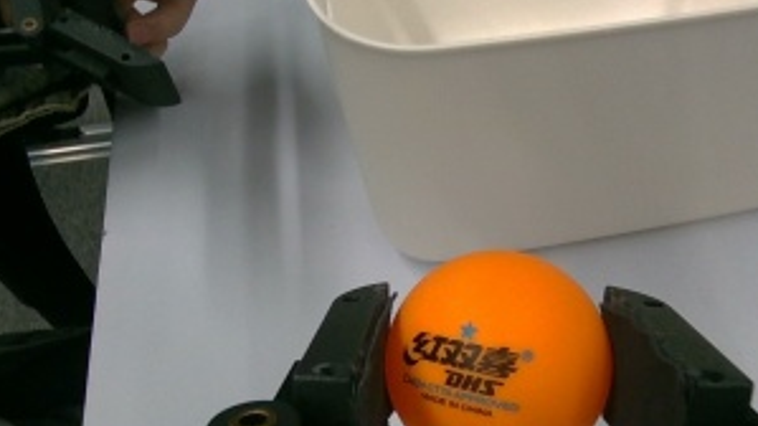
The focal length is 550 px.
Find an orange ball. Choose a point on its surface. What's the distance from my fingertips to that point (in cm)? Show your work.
Where the fingertips would meet: at (483, 318), depth ≈ 11.2 cm
Orange ball: at (498, 353), depth ≈ 7.0 cm
Forward = object depth - fingertip depth = 7.0 - 11.2 = -4.2 cm
Right of the fingertips ≈ -0.1 cm
Down from the fingertips ≈ 0.2 cm
Distance = √(forward² + right² + down²) = √((-4.2)² + (-0.1)² + 0.2²) = 4.2 cm
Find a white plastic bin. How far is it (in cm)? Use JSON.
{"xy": [574, 110], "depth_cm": 19.1}
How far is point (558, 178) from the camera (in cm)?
23.0
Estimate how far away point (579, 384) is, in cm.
7.5
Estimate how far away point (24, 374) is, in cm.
41.7
